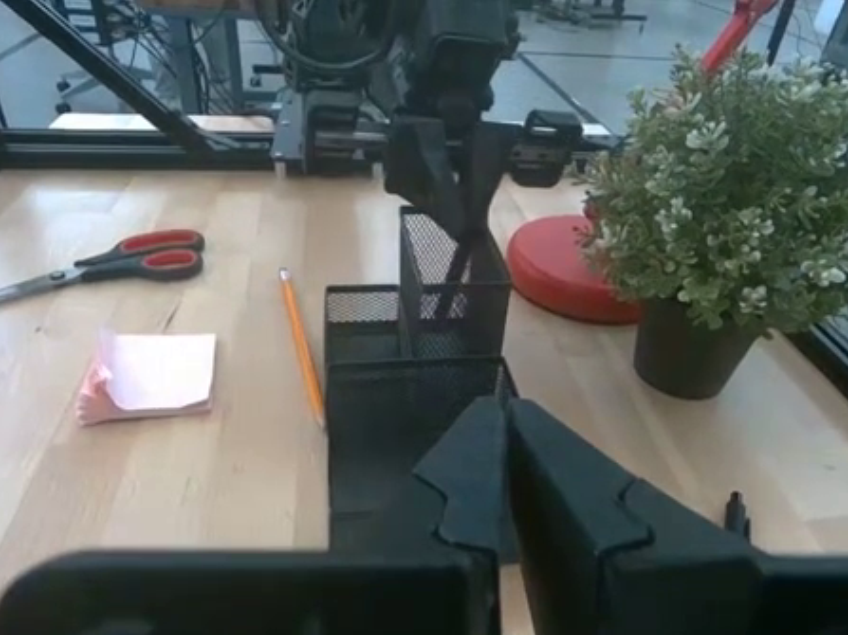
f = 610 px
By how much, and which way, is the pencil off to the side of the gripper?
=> Left 14.1 centimeters.
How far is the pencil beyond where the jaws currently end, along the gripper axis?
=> 39.1 centimeters.
